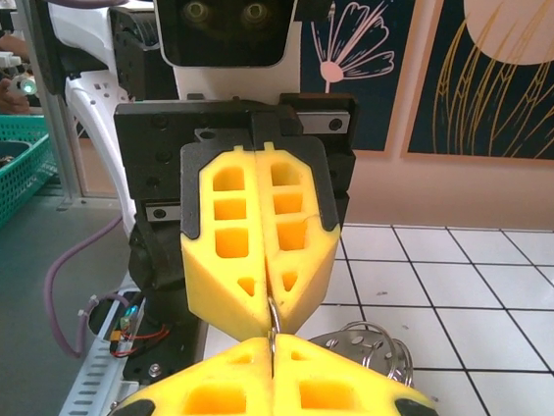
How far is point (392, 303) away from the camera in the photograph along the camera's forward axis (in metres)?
0.528

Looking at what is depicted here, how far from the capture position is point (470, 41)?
0.631 m

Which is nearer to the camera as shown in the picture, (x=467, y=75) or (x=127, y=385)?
(x=127, y=385)

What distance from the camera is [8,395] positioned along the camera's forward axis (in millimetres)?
374

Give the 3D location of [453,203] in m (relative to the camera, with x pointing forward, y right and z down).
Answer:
(0.762, 0.343, -0.008)

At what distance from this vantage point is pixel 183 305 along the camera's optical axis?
0.435 metres

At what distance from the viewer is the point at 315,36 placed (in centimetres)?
62.1

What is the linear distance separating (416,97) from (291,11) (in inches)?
23.85

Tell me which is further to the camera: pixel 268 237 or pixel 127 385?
pixel 127 385

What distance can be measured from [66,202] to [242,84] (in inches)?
25.97

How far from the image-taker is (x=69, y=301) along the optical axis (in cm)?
49.0

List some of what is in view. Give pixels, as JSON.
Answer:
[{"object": "keyring", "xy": [374, 347]}]

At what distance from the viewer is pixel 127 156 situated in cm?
15.2

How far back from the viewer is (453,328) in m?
0.495

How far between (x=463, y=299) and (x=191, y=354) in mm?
375

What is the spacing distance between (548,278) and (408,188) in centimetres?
26.4

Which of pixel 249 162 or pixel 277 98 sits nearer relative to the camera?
pixel 249 162

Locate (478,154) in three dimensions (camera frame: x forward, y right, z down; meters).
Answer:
(0.723, 0.369, -0.098)
